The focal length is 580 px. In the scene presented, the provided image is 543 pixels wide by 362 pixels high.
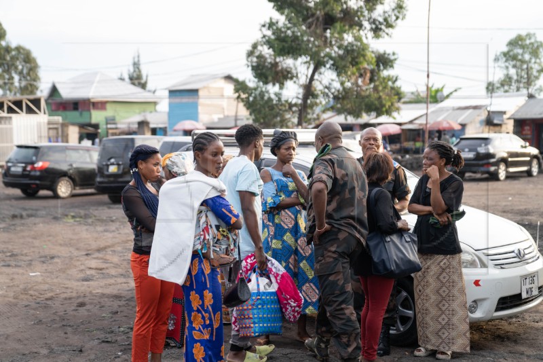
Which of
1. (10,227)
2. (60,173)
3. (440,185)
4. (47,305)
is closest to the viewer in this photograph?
(440,185)

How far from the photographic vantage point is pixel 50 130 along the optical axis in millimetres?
34656

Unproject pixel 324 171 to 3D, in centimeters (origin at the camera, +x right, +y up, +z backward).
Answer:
(38, 7, -426)

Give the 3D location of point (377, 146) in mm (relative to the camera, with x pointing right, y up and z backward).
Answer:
(1037, 338, -5699)

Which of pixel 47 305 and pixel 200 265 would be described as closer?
pixel 200 265

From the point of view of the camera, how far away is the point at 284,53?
25.0 meters

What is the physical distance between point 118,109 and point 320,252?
5303 cm

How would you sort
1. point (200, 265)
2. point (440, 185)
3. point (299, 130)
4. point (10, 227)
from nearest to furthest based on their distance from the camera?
point (200, 265), point (440, 185), point (299, 130), point (10, 227)

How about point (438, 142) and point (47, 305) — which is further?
point (47, 305)

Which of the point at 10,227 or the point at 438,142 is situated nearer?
the point at 438,142

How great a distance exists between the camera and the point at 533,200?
15445 millimetres

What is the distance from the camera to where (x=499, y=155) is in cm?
2142

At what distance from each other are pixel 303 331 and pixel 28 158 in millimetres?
14530

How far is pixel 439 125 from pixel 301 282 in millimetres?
27691

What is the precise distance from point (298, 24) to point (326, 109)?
13.2 feet

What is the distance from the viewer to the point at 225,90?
5272 cm

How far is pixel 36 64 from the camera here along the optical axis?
50.8 m

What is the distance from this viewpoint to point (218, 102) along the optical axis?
51312 mm

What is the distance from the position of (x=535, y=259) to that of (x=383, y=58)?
888 inches

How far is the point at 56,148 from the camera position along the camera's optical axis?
59.3 ft

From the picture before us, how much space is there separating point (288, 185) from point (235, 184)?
2.50ft

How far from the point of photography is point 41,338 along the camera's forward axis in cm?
560

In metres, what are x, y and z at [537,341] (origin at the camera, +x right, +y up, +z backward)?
(2.39, -1.44, -5.23)
